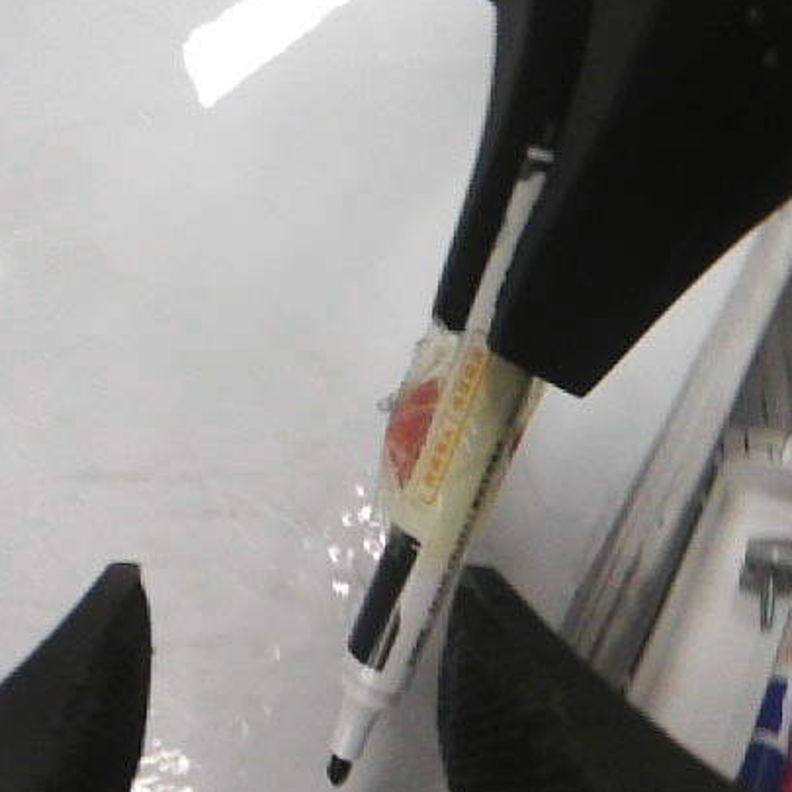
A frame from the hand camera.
What is the distance that the fingertips are from the whiteboard at (x=63, y=419)?
About 15.5cm straight-line.
What's the left-right separation from the fingertips to the marker at (x=423, y=575)?
About 2.5cm right, I think.
Quick check: fingertips to the marker at (x=423, y=575), along the approach axis, how far?
Close to 5.6cm.
